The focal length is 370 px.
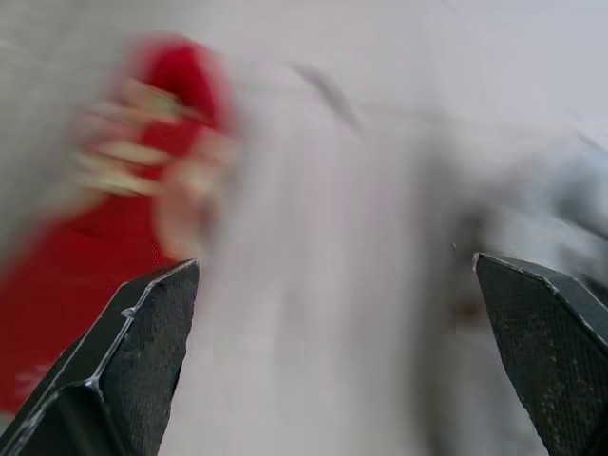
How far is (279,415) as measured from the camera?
146 millimetres

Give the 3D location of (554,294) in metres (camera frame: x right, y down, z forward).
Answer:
(0.048, 0.012, 0.069)

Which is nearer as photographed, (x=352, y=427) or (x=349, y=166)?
(x=352, y=427)

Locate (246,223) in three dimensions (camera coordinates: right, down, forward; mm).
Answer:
(-28, -3, 183)

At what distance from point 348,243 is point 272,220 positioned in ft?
0.129

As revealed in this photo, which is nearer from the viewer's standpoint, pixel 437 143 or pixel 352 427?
pixel 352 427

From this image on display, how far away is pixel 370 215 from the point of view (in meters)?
0.193

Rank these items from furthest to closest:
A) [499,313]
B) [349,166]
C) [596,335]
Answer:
[349,166]
[499,313]
[596,335]

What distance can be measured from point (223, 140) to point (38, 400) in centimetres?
14.6

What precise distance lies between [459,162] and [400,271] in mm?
80

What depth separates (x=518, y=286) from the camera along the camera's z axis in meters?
0.081

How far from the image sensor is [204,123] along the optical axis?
17.0 centimetres

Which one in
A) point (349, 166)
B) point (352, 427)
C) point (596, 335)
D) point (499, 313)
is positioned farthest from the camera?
point (349, 166)

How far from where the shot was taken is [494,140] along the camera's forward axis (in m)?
0.222

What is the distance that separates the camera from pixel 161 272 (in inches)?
3.26

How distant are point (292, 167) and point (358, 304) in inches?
3.17

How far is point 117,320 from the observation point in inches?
2.55

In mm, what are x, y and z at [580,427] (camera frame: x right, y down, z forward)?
(47, 33, 62)

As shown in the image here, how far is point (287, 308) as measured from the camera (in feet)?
0.548

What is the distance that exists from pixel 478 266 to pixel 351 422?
8.8cm

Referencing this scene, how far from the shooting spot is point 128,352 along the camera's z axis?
63mm

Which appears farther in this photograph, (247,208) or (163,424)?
(247,208)

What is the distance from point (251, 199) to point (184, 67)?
0.223ft
